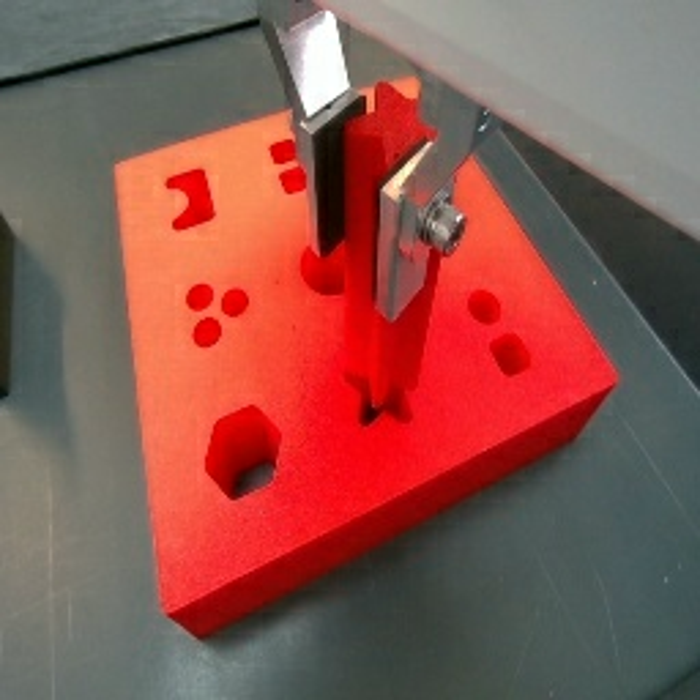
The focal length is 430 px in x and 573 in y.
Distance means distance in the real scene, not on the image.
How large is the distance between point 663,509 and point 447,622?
0.133 meters

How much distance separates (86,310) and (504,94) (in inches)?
11.95

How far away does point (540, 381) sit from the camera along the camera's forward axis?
213 mm

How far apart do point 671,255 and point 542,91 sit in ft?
0.894

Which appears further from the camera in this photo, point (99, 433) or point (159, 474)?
point (99, 433)

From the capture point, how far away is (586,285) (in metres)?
0.305

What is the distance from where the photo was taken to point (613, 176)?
0.064 m

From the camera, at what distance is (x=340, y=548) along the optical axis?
20.2 cm

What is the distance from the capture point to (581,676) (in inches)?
7.87

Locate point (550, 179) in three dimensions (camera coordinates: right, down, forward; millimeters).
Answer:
(170, -104, 345)

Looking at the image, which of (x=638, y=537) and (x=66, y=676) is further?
(x=638, y=537)

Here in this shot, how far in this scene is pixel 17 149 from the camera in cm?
37.1

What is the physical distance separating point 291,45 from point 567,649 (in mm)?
229

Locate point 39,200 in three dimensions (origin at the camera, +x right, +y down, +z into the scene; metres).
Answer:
(-0.245, -0.090, 0.342)

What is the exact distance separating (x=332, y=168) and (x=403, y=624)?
166 millimetres

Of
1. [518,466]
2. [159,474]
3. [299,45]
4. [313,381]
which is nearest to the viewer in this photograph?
[299,45]

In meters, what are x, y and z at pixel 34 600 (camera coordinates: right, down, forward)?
(-0.155, 0.095, 0.213)

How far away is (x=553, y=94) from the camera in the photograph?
6.5 centimetres

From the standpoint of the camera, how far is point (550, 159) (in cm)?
34.4

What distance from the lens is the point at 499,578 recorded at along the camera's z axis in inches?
8.61

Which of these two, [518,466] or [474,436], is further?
[518,466]

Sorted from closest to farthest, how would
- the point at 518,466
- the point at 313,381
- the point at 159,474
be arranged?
1. the point at 159,474
2. the point at 313,381
3. the point at 518,466

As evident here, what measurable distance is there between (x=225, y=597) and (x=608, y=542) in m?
0.198
